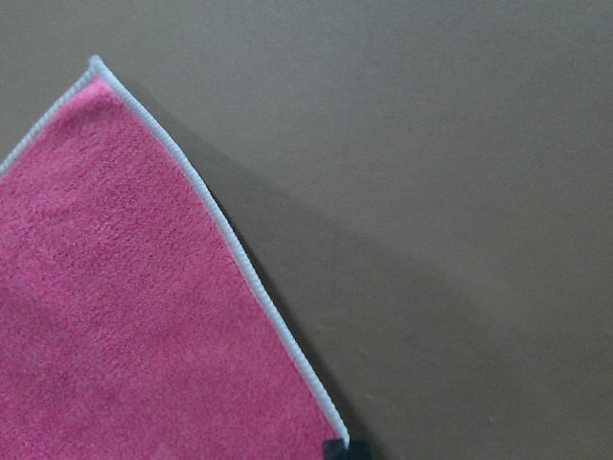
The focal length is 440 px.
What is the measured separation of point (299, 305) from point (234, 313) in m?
0.031

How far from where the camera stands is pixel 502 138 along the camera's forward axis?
0.196 metres

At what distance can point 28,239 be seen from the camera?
22.7 centimetres

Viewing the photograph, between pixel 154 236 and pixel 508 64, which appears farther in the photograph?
pixel 154 236

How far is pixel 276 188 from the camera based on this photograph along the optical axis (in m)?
0.214

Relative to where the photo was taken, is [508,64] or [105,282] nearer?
[508,64]

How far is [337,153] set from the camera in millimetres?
209

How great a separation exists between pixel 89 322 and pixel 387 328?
144 millimetres

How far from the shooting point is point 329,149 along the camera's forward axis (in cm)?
21.0

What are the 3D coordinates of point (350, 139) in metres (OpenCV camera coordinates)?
(0.020, -0.042, 0.209)

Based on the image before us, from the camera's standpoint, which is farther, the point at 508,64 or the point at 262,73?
the point at 262,73

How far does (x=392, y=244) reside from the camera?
0.203 m

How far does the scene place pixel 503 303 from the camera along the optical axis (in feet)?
0.631

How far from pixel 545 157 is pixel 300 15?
131 millimetres

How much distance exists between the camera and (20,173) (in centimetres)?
23.4

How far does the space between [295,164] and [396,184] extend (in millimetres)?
49

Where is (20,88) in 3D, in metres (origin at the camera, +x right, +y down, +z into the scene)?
(-0.158, -0.077, 0.242)

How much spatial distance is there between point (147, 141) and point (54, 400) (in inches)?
5.36

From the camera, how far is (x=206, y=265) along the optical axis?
0.699ft

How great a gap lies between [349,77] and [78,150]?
0.474ft

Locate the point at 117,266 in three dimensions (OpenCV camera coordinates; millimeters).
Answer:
(-94, 19, 218)
